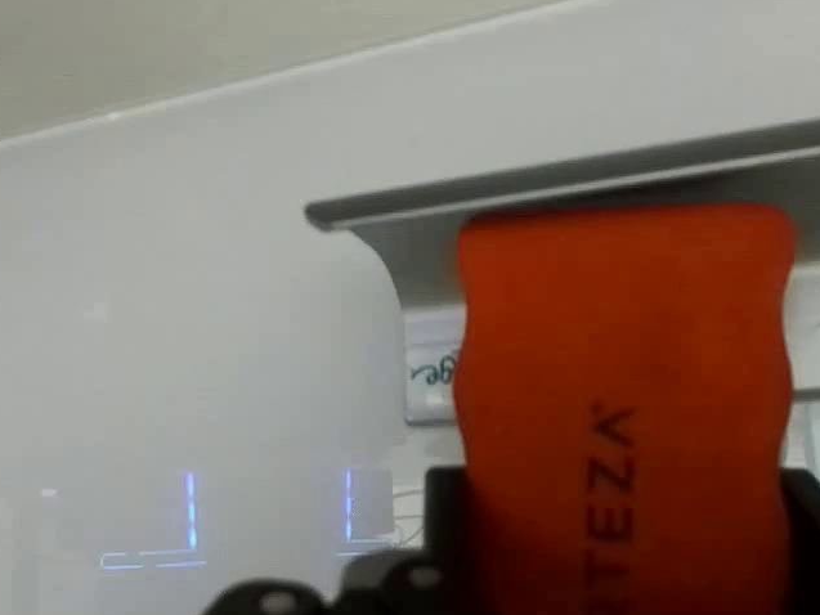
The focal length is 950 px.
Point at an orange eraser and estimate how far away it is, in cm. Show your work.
Position in the image: (624, 387)
Endpoints: (466, 468), (778, 468)
Span in pixels = 778 - 466 = 312 px
True span ~ 4.9 cm
Depth = focal length * true span / span in pixels = 950 * 4.9 / 312 = 14.9 cm
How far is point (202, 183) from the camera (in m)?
0.24
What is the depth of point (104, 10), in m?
0.26
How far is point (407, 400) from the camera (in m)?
0.21
